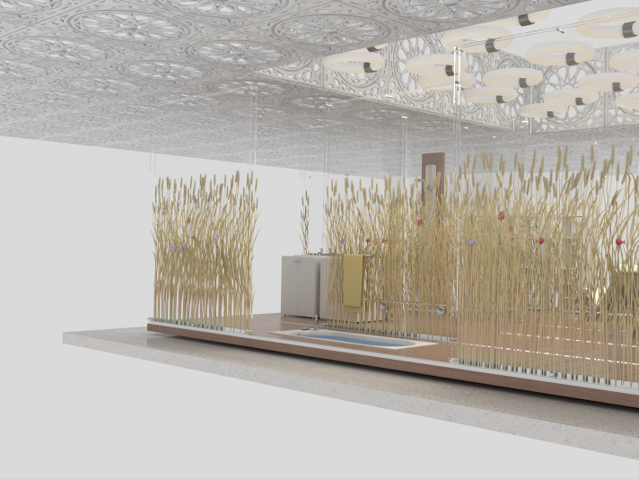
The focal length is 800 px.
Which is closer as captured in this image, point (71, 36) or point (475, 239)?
point (475, 239)

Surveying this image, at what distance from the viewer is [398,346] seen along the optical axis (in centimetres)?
755

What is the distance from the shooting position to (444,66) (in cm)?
947

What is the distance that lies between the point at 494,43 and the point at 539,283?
1.92 metres

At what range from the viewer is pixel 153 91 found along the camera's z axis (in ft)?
31.8

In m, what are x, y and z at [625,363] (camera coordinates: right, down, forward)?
(2.11, 0.86, 5.58)

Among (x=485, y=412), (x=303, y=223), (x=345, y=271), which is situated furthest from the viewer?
(x=303, y=223)

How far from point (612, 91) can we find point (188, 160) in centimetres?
486

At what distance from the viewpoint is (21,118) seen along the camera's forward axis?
12.0 metres

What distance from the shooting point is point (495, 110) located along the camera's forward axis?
20.7 ft

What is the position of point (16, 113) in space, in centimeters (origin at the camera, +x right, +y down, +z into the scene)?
(-442, -184, 1147)

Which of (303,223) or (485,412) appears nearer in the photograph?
(485,412)

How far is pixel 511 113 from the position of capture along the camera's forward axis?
6.22 metres

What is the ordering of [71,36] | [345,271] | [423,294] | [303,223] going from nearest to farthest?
[71,36], [423,294], [345,271], [303,223]

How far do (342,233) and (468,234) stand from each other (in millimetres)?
2761

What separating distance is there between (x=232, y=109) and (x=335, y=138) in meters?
1.31

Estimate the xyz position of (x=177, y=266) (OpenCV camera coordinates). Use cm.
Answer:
(-164, 32, 911)

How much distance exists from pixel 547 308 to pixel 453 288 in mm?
826

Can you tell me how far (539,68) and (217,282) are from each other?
415 centimetres

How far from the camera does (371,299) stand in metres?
8.45

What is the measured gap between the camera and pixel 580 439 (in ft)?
16.7

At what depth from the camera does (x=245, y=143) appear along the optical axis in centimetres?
833

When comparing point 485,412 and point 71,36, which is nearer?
point 485,412
